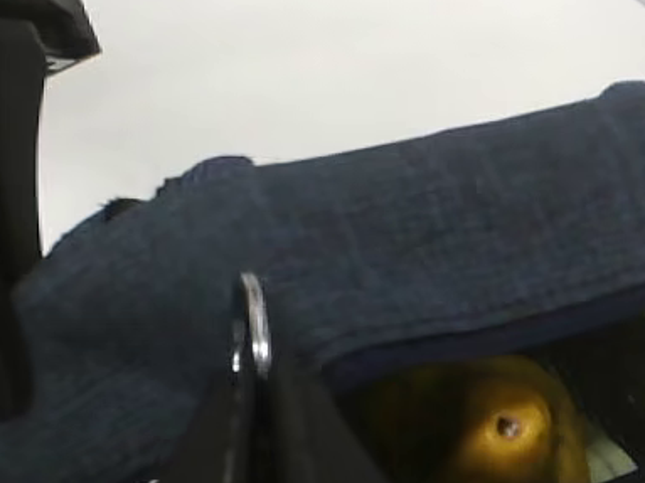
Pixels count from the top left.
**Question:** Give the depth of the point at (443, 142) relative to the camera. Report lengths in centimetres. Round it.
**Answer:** Around 17 centimetres.

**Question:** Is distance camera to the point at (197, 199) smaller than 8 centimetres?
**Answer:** No

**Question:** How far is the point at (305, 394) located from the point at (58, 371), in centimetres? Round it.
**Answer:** Straight line: 7 centimetres.

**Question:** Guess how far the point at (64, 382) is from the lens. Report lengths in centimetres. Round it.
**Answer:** 15 centimetres.

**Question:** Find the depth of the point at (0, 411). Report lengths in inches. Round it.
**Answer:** Looks like 6 inches.

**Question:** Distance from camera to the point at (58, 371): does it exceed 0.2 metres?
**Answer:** No

